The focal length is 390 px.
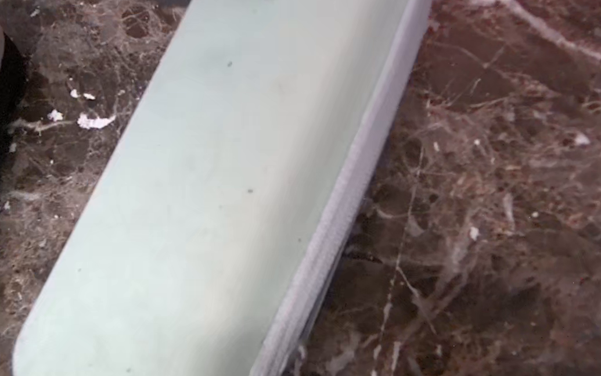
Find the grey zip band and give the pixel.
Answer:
(348, 175)

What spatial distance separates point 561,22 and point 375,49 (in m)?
0.092

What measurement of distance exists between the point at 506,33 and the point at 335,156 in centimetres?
9.7

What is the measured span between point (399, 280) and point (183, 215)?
3.04 inches

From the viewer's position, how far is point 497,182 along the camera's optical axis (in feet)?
0.447

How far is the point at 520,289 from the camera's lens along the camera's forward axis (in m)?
0.129

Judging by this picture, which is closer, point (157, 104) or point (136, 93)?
point (157, 104)

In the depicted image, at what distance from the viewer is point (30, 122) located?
191 millimetres

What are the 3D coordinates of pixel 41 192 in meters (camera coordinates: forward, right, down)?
(0.181, -0.122, 0.002)

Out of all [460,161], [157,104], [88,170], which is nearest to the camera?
[157,104]

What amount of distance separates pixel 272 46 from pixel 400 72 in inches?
1.36

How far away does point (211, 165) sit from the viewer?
0.340 feet

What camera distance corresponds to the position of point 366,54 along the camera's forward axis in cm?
9.4

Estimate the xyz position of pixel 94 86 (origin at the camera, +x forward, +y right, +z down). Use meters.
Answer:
(0.186, -0.100, -0.046)

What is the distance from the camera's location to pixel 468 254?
134mm

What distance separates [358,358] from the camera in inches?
5.35

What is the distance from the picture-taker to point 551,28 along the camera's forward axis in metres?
0.142
